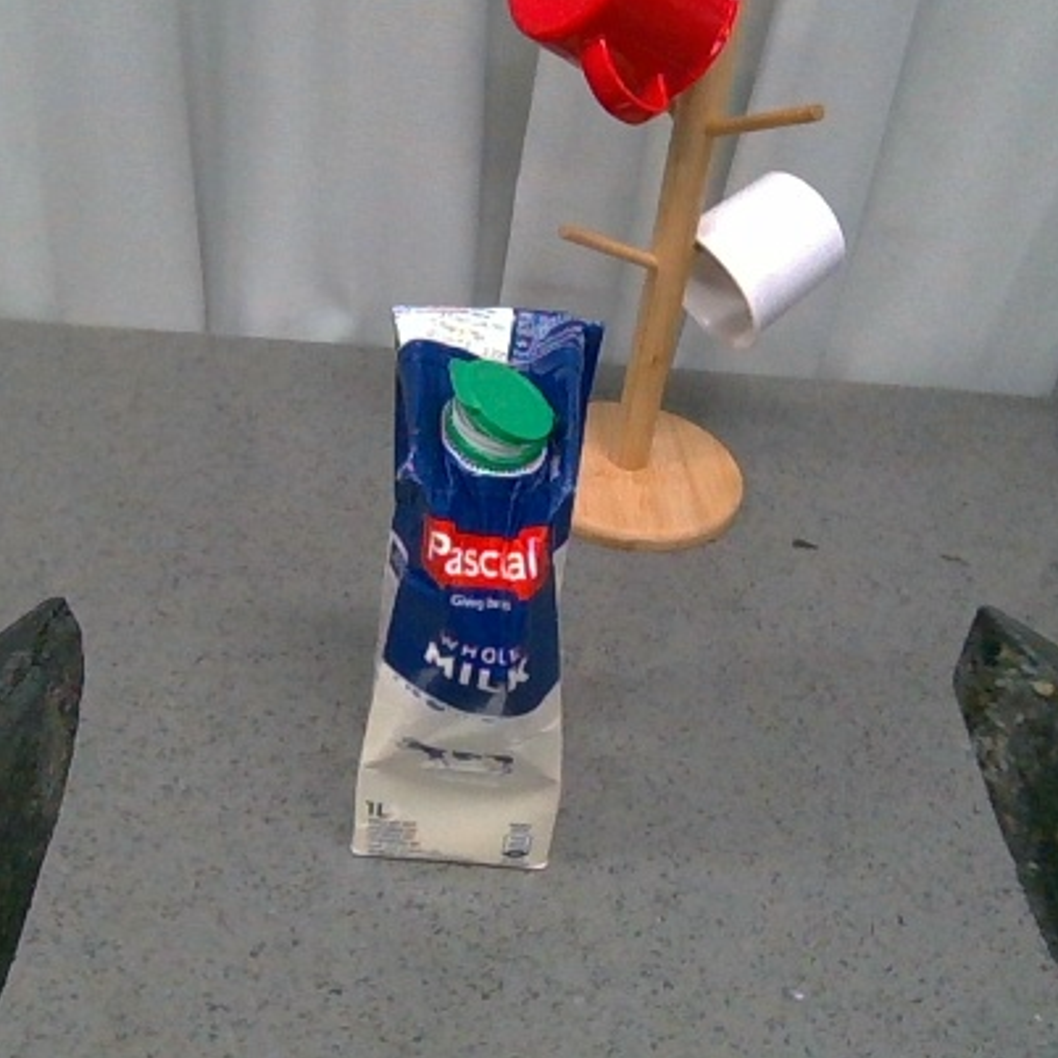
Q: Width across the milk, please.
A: 53 millimetres.
